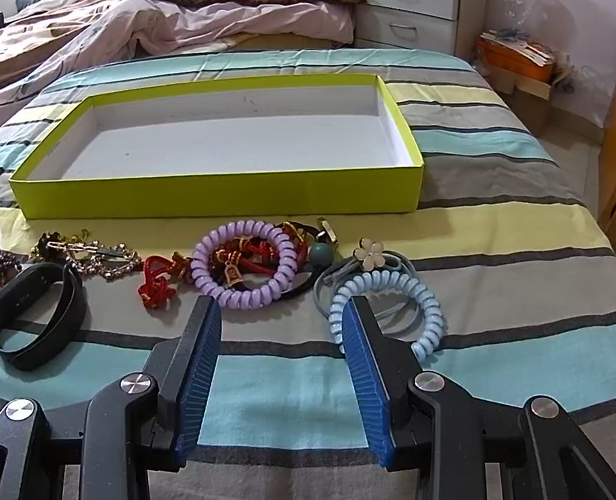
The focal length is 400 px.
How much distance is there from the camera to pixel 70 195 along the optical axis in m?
0.220

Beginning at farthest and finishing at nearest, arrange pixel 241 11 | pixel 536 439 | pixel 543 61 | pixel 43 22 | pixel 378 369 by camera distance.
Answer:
pixel 43 22 → pixel 543 61 → pixel 241 11 → pixel 378 369 → pixel 536 439

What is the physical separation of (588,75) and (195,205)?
5.453 feet

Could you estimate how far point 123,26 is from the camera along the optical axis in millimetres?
699

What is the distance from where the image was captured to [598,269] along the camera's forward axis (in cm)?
19.8

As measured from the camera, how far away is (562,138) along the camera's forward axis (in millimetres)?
1313

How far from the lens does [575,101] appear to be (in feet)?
4.152

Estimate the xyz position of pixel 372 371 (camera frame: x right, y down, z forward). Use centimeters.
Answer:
(1.5, 2.8, 8.8)

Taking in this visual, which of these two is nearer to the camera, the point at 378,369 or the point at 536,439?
the point at 536,439

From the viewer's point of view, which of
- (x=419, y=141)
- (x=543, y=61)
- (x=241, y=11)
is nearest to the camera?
(x=419, y=141)

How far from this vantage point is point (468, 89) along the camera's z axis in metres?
0.380

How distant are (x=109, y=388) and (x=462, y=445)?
0.073 m

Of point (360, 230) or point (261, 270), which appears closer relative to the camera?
point (261, 270)

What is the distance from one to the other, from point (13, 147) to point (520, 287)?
0.447m

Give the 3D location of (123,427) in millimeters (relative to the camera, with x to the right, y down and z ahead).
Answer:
(-35, 35, 65)

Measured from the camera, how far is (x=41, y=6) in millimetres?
1752

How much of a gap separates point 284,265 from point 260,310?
2.5 centimetres

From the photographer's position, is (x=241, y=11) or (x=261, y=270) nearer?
(x=261, y=270)

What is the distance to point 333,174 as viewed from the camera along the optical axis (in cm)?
21.5

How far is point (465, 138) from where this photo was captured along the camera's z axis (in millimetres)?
301

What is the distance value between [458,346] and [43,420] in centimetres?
16.5

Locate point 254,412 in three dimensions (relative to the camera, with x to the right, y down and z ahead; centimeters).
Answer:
(-2.1, 6.6, 15.0)

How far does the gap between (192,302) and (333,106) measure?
0.222 meters
